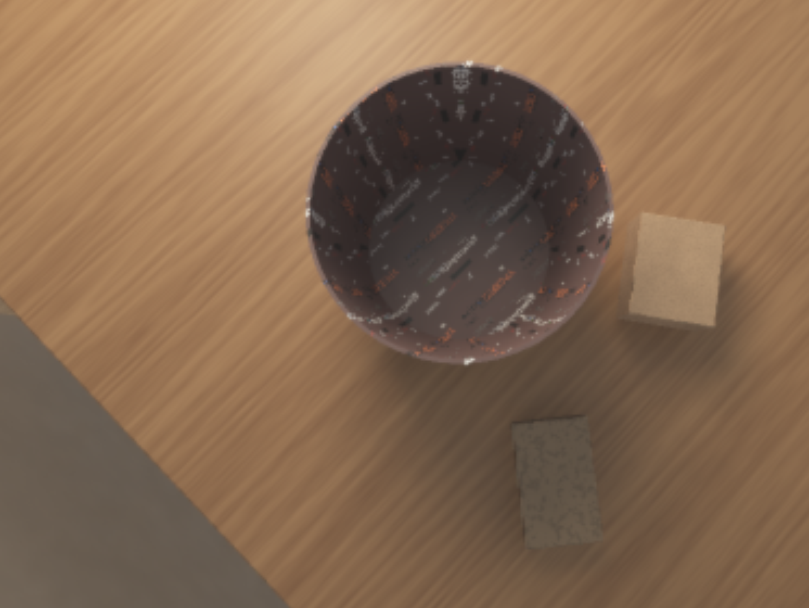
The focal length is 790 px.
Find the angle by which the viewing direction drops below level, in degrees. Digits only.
84

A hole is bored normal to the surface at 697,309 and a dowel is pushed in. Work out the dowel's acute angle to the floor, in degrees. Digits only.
90

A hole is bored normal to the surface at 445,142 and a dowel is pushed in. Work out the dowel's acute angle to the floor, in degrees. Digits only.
11

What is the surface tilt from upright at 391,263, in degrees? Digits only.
90

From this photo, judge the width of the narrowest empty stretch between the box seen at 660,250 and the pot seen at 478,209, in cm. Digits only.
4

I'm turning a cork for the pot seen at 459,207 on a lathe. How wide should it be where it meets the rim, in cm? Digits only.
17

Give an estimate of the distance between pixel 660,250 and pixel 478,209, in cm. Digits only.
14

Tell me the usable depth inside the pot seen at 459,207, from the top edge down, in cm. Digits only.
15

